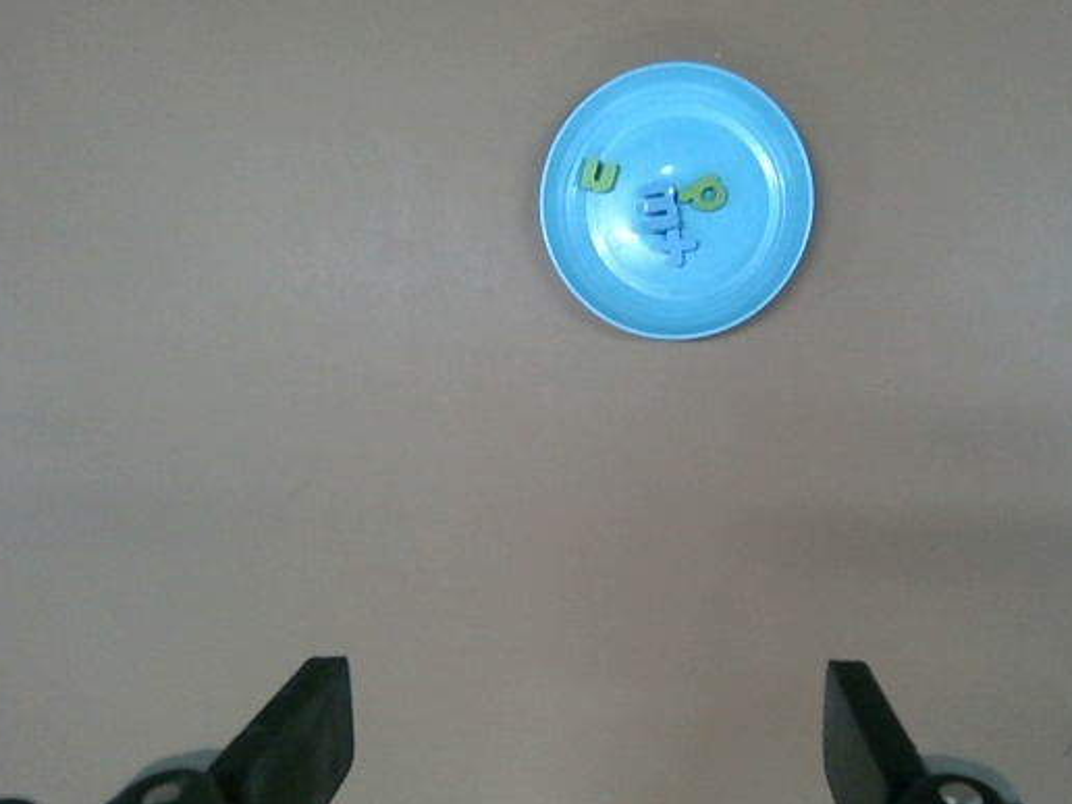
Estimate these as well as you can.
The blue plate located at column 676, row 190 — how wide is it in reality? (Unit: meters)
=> approx. 0.200 m
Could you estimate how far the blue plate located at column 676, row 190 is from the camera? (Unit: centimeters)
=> approx. 60.5 cm
